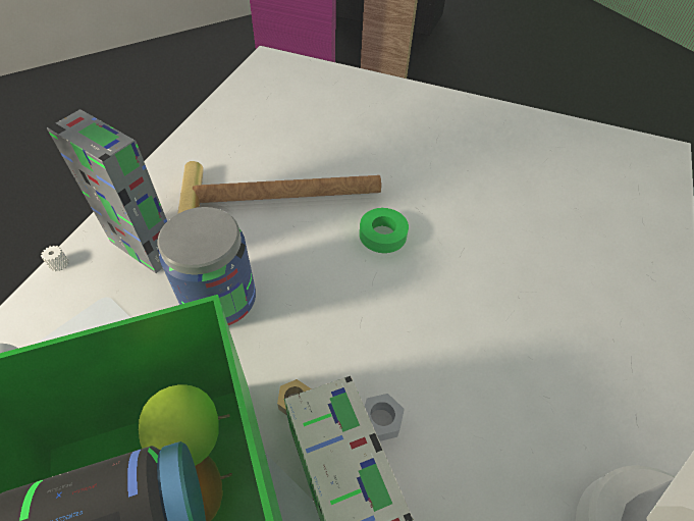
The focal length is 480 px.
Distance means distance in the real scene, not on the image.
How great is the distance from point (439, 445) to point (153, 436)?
27.0 centimetres

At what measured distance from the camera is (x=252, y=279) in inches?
21.20

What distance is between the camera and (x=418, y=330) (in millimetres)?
549

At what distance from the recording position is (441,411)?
0.490 meters

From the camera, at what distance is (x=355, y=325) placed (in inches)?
21.67

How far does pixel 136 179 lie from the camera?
494 millimetres

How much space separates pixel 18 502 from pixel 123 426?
20.5 centimetres

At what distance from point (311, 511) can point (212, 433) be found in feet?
0.434

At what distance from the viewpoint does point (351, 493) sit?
0.369m

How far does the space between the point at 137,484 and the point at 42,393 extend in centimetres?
16.4

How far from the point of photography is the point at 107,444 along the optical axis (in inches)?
17.87

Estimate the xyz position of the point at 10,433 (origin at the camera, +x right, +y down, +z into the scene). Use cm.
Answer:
(-28.2, 14.6, 38.8)

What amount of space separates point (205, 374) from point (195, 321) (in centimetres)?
9.1

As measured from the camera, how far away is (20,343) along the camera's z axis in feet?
1.715

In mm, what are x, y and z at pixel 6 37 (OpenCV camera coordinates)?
(-1619, -1059, 2260)

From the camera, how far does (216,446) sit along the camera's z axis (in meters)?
0.456

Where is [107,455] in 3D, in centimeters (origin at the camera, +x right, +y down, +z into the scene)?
(-23.0, 18.8, 44.7)
